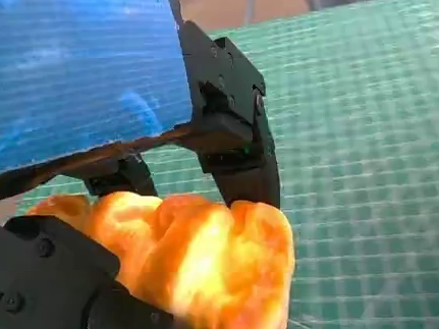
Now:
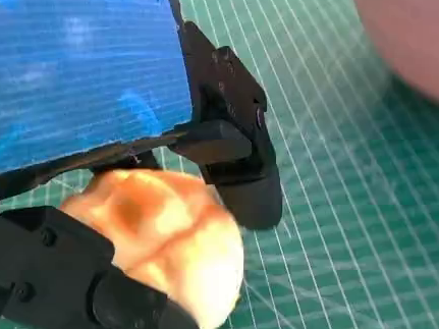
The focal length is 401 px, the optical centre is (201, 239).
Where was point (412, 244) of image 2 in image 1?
out of view
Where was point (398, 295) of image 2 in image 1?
out of view
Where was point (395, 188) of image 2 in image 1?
out of view
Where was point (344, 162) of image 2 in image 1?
out of view
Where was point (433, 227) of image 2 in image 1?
out of view
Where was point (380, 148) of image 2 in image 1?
out of view
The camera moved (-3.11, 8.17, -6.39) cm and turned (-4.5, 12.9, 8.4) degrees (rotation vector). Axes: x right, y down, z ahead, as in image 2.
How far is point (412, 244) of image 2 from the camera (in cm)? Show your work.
Same point in image 1: out of view, so can't triangulate
Depth by eye ≈ 16.8 cm
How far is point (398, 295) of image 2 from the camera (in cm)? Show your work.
Same point in image 1: out of view, so can't triangulate
Depth by eye ≈ 15.8 cm
